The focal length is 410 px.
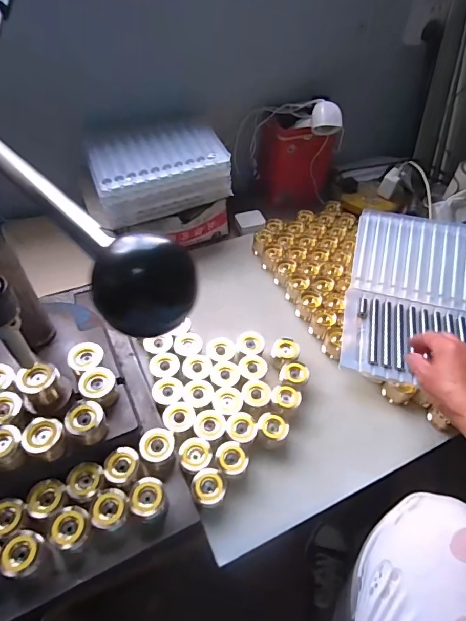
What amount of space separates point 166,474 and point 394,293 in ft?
1.50

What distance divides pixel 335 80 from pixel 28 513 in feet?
2.88

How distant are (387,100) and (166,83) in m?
0.47

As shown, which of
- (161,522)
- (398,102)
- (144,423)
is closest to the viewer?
(161,522)

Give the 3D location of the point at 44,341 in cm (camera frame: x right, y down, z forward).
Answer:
(-25.7, 4.2, 56.0)

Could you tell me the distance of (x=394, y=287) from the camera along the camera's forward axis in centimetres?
68.5

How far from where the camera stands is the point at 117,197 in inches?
25.68

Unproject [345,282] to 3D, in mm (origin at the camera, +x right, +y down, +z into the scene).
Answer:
(200, -49, 716)

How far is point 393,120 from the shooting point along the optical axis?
0.89 metres

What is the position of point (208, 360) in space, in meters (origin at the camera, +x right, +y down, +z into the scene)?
(-0.035, 0.074, 0.597)

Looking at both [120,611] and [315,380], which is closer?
[315,380]

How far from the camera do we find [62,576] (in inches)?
16.83

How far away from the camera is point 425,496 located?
18.51 inches

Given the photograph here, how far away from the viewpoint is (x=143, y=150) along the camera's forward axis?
679 mm

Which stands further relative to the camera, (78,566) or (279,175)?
(279,175)

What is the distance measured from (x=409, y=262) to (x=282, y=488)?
433 mm

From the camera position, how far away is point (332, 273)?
729 mm

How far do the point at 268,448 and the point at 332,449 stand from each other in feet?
0.32

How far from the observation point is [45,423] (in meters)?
0.45

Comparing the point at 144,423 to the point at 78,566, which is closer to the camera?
the point at 78,566

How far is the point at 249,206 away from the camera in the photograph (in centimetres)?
87.6

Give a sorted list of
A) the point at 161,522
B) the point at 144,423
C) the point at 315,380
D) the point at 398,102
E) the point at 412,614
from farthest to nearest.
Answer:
the point at 398,102, the point at 315,380, the point at 144,423, the point at 161,522, the point at 412,614

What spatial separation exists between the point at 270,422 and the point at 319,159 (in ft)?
1.82
